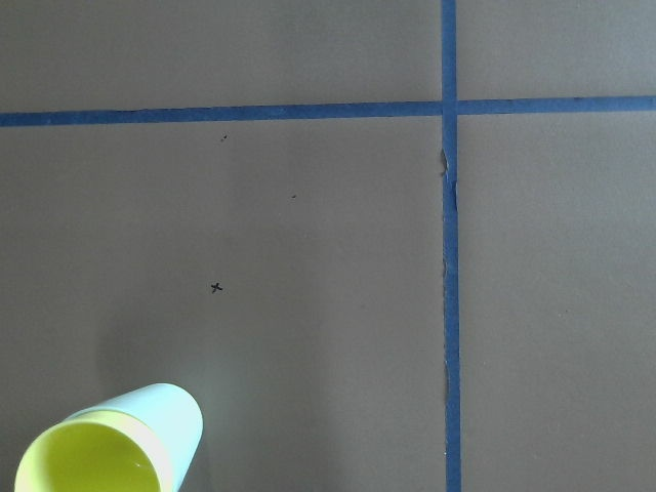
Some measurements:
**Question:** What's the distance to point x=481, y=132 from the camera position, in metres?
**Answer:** 0.328 metres

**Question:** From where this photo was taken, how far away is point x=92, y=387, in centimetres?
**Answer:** 33.8 centimetres

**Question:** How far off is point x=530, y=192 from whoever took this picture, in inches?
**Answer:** 12.8 inches

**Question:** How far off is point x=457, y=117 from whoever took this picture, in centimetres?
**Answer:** 32.8 centimetres

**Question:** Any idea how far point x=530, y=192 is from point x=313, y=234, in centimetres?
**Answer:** 15.3 centimetres

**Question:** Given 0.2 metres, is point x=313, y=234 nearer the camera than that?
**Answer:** no

